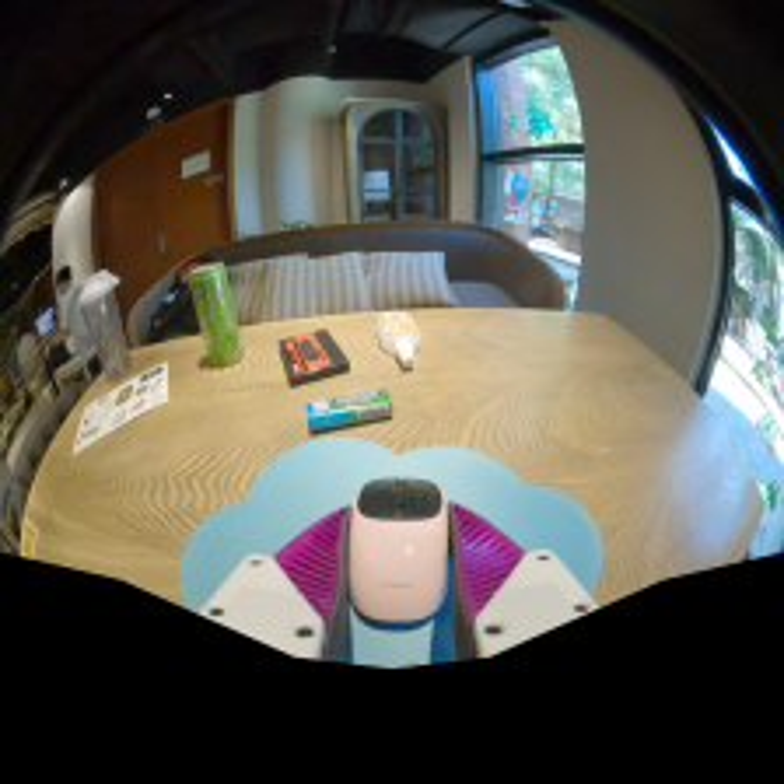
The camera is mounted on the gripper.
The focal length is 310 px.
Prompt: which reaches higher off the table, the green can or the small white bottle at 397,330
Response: The green can

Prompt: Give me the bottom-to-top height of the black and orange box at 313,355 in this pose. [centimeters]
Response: 1.7cm

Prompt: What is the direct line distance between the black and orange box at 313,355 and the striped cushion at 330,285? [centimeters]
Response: 81.4cm

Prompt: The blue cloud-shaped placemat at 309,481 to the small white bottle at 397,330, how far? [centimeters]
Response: 25.9cm

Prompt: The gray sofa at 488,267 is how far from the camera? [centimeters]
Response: 130.7cm

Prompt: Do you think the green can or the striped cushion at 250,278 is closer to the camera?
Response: The green can

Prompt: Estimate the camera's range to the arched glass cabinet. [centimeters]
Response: 187.7cm

